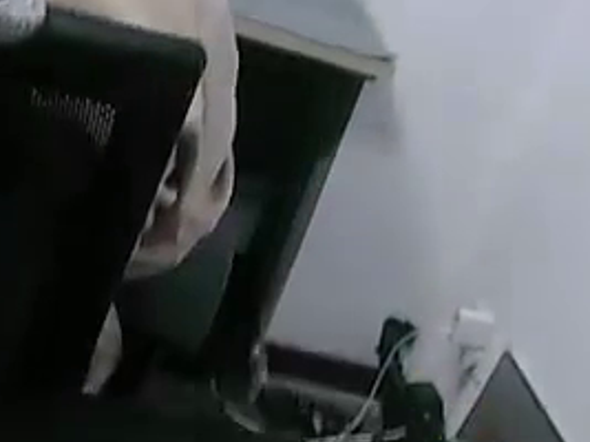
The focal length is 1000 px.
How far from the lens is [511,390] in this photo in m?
1.407

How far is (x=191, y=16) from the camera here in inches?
18.42

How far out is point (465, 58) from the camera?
1501 millimetres

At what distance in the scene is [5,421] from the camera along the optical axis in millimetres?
460

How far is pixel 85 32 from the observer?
0.394 meters

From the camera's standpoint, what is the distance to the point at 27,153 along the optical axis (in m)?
0.431

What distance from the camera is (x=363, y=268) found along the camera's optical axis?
1.604 metres

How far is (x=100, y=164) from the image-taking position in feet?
1.471

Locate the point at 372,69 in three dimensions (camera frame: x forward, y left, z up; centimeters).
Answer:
(122.0, -9.1, 17.8)

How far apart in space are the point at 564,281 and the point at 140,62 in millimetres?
1026

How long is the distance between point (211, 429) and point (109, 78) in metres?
0.191

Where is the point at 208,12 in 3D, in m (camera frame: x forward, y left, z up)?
(0.477, 0.040, 0.096)

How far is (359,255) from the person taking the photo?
159.6cm

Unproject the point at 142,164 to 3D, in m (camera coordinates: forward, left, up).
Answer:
(0.455, 0.069, 0.025)
